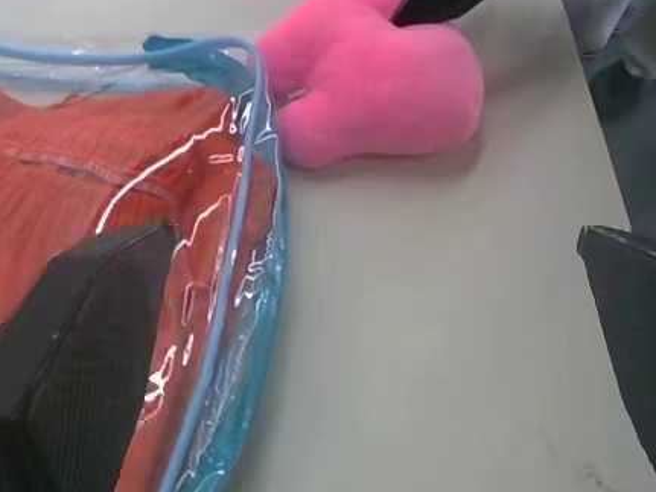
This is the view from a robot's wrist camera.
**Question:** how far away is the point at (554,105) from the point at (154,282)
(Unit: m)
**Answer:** Approx. 0.233 metres.

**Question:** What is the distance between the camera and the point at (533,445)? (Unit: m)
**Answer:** Approx. 0.194 metres.

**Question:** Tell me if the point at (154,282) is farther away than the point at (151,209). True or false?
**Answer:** False.

